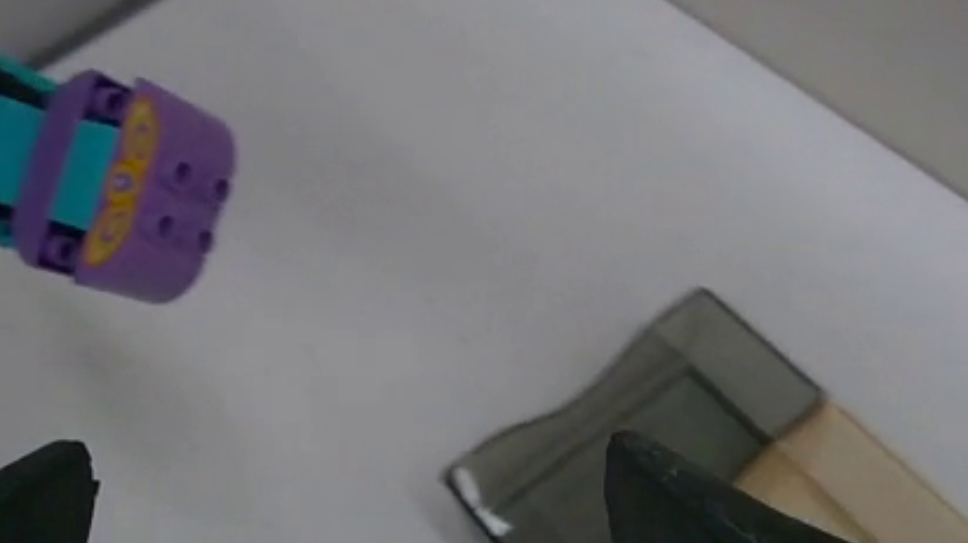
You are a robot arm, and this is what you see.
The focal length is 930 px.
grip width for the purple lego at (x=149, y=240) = 3.3 centimetres
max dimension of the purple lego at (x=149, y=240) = 5.8 centimetres
